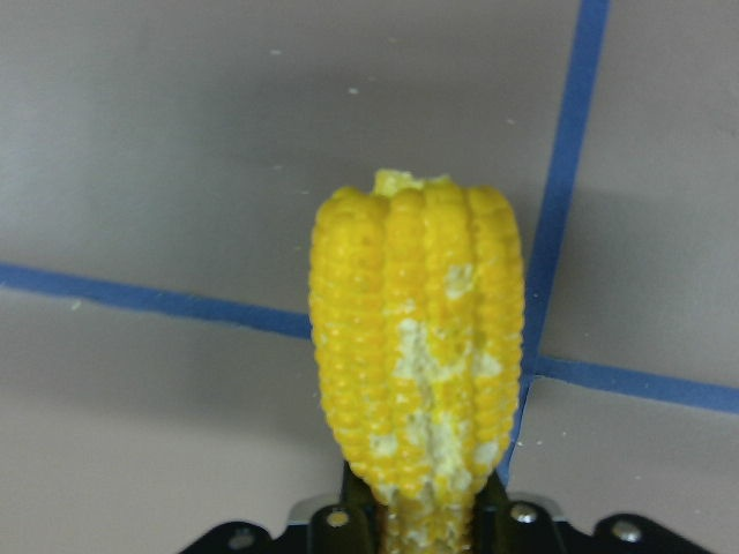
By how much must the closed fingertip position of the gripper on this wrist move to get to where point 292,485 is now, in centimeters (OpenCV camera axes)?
(-4.5, 2.6, 5.6)

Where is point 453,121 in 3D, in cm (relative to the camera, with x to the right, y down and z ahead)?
(2.9, -5.6, 19.0)

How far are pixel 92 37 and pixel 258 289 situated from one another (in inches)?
4.20

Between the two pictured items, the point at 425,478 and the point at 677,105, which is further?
the point at 677,105

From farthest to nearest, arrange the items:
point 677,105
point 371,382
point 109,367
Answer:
point 109,367 > point 677,105 > point 371,382

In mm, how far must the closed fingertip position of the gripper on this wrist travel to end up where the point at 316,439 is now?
63

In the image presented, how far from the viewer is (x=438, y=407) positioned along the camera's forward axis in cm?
11.5

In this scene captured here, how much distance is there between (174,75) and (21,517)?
0.19 meters

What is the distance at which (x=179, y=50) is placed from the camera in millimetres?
189

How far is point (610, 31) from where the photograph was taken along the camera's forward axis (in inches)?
7.18

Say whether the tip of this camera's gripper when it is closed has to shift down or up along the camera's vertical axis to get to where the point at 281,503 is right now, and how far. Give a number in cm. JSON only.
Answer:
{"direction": "down", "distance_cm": 3.4}

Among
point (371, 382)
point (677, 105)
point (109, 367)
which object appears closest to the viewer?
point (371, 382)

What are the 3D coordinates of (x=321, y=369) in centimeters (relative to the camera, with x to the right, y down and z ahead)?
(-1.2, 2.2, 12.7)

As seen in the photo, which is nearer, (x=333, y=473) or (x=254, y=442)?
(x=333, y=473)

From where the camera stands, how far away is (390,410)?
117 mm

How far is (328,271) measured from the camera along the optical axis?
11.8 cm

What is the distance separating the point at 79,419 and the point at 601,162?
0.733 ft

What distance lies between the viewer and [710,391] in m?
0.20

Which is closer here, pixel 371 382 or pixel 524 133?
pixel 371 382

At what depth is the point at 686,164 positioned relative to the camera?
18.9cm

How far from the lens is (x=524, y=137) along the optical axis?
0.19 meters

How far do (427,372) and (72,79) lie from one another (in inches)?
6.74

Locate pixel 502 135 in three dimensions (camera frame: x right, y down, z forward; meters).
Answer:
(0.046, -0.051, 0.190)

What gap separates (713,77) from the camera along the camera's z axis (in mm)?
183

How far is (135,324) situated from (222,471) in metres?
0.07

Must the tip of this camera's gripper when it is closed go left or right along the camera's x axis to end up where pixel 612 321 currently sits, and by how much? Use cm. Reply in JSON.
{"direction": "right", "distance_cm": 7.7}

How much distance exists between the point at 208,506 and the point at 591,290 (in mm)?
174
